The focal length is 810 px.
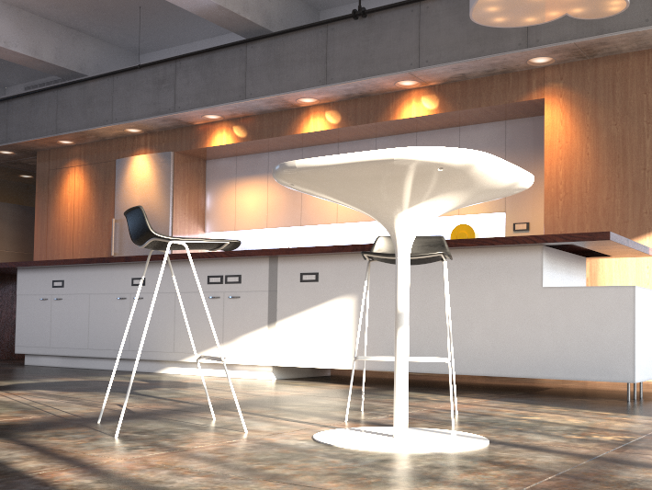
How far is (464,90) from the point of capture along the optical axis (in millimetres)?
7657

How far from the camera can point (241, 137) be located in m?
9.13

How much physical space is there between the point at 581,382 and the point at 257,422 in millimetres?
3689

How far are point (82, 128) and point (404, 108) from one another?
415 centimetres

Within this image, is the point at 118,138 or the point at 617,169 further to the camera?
the point at 118,138

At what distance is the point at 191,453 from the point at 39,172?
9408 millimetres

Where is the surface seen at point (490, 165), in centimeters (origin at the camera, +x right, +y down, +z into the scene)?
(52, -25, 259)

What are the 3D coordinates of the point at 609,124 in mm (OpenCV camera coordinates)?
(2371, -1003, 6857)

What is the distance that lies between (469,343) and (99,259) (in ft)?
11.2

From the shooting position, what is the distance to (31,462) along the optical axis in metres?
2.26

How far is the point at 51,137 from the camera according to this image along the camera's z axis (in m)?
10.3

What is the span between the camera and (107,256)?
33.4 feet

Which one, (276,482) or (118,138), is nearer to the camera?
(276,482)

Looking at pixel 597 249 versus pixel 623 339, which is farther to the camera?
pixel 597 249

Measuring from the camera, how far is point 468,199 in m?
2.85

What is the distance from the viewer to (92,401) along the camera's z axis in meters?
4.11

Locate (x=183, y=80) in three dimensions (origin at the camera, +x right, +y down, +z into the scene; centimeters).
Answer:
(-156, -179, 902)

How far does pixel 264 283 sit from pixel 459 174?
363 centimetres

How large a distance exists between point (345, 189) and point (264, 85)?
229 inches

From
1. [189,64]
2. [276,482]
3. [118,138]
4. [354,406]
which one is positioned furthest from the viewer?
[118,138]

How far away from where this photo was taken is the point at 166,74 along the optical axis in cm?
917

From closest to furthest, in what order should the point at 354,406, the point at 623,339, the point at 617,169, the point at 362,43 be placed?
1. the point at 354,406
2. the point at 623,339
3. the point at 617,169
4. the point at 362,43

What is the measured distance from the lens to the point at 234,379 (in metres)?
6.02
